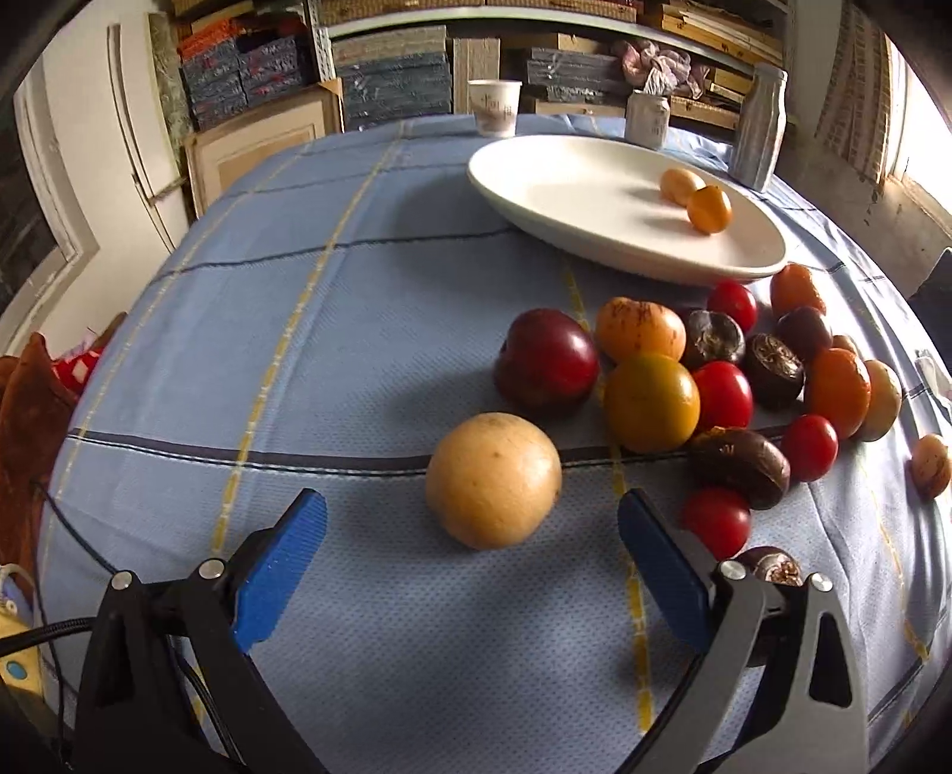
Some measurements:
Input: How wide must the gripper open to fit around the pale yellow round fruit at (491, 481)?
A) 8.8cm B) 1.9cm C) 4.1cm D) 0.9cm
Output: C
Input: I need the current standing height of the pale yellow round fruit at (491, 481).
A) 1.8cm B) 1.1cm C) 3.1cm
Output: C
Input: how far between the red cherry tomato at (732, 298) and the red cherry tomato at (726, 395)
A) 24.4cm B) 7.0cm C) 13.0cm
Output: B
